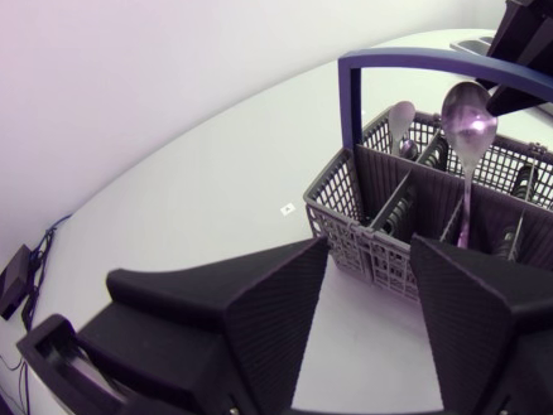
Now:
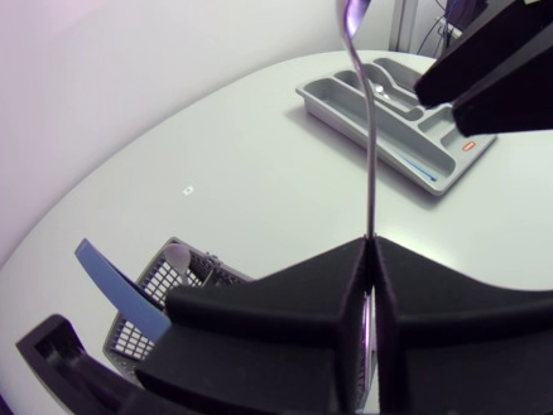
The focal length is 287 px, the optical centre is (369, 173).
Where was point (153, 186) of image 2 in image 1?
[317, 110]
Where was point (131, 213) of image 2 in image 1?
[293, 130]
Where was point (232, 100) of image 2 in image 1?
hidden
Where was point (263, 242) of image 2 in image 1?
hidden
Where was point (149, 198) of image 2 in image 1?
[314, 119]
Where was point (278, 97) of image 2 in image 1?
hidden
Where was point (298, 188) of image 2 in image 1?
hidden
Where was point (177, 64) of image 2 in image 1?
[330, 20]
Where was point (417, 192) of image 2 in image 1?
out of view
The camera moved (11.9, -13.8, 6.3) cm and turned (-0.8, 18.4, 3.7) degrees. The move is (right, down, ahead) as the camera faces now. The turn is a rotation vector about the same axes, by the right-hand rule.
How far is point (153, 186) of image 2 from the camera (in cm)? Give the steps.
Match in image 1: (317, 110)
Lens distortion: too large to triangulate
Depth ≈ 41.0 cm
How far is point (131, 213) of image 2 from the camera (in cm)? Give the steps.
Match in image 1: (293, 130)
Lens distortion: too large to triangulate
Depth ≈ 36.3 cm
